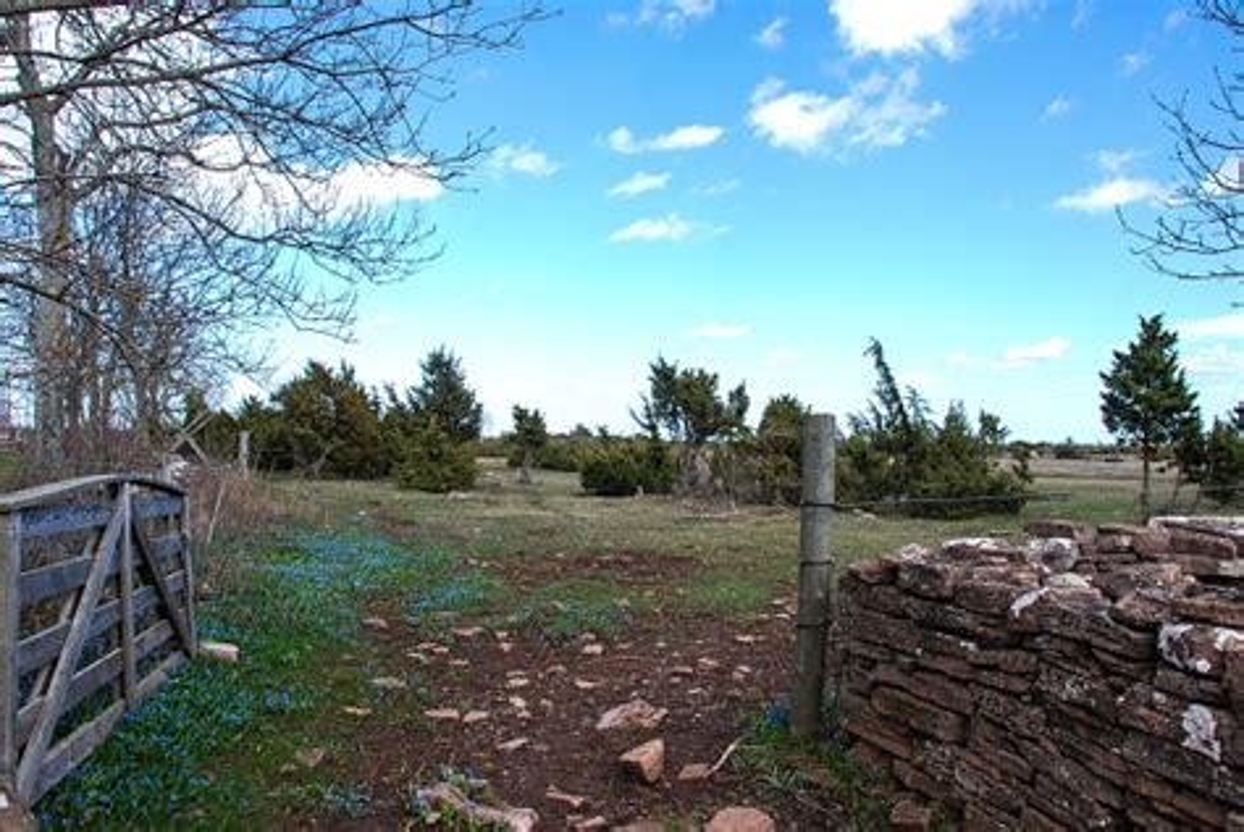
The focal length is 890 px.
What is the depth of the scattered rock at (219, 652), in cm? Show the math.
Edges: (198, 647), (240, 654)
Physical size ≈ 29.1 cm
Size in the image = √((240 − 198)² + (654 − 647)²) = 43 px
Depth = focal length × physical size ÷ size in the image = 890 × 29.1 ÷ 43 = 602.3 cm
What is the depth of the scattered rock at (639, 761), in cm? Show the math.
Edges: (618, 761), (664, 761)
Physical size ≈ 23.4 cm
Size in the image = 664 − 618 = 46 px
Depth = focal length × physical size ÷ size in the image = 890 × 23.4 ÷ 46 = 452.7 cm
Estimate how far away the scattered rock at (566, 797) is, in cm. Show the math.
Edges: (546, 790), (585, 804)
Physical size ≈ 20.4 cm
Size in the image = √((585 − 546)² + (804 − 790)²) = 41 px
Depth = focal length × physical size ÷ size in the image = 890 × 20.4 ÷ 41 = 442.8 cm
